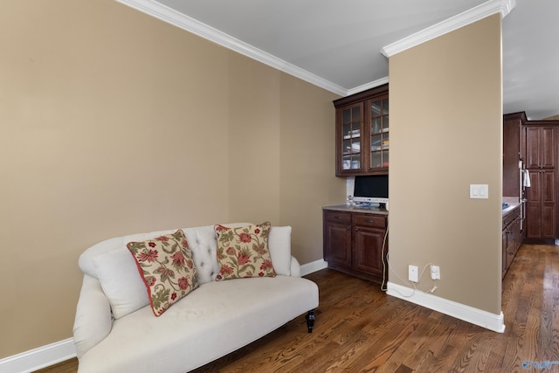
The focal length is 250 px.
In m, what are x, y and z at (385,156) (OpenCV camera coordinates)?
(1.32, -0.37, 3.10)

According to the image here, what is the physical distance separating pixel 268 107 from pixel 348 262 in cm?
217

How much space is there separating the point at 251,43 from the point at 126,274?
7.89 feet

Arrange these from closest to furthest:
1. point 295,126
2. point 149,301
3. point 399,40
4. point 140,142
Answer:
point 149,301
point 140,142
point 399,40
point 295,126

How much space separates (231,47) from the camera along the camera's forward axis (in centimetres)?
256

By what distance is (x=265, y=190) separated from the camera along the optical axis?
9.52ft

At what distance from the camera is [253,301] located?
165cm

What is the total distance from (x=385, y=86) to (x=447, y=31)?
80cm

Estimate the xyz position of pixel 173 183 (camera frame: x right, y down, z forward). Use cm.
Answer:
(-94, -3, 220)

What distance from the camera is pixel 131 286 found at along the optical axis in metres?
1.56

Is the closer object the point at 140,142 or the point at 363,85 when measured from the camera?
the point at 140,142

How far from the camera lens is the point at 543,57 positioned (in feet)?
9.30

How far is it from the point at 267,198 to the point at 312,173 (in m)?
0.82

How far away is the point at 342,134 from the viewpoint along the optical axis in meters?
3.63

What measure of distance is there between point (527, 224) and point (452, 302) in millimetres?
4229

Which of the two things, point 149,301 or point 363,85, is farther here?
point 363,85

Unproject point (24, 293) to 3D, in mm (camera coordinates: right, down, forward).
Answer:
(-1648, 687, 1604)

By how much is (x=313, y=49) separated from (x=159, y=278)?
261 centimetres

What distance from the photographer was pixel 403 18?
7.20 feet

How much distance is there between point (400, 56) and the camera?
8.52ft

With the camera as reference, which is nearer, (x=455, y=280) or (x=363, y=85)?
(x=455, y=280)

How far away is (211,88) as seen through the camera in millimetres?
2447

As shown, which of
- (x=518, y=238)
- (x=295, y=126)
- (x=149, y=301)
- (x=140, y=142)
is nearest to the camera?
(x=149, y=301)
